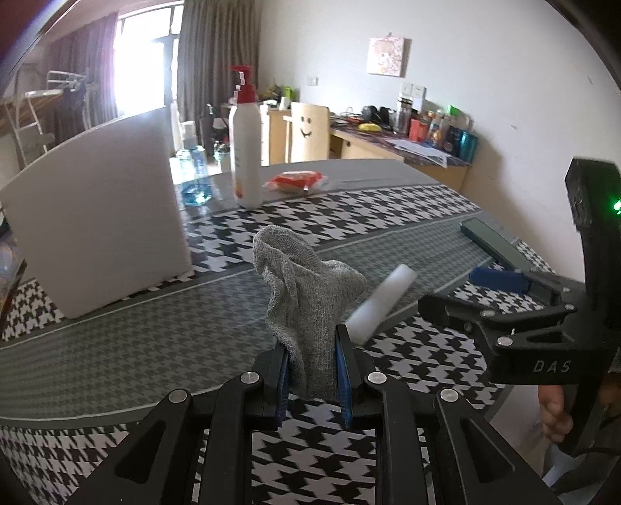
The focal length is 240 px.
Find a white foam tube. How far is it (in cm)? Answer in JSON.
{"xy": [365, 319], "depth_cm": 18.9}
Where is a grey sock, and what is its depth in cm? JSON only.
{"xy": [313, 291], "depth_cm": 11.4}
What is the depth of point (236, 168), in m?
0.28
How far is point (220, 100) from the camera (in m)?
2.65
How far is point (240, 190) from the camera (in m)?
0.30
